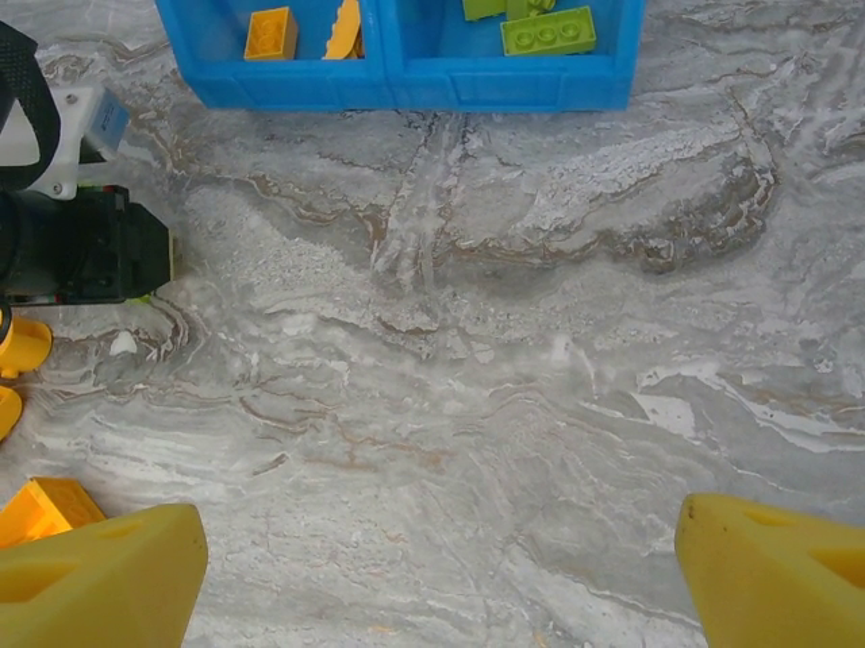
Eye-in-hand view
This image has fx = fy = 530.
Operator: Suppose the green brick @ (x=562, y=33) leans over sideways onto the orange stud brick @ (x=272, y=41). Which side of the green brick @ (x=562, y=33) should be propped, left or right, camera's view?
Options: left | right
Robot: left
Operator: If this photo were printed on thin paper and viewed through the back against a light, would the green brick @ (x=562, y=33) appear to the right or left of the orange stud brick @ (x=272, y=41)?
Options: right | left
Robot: left
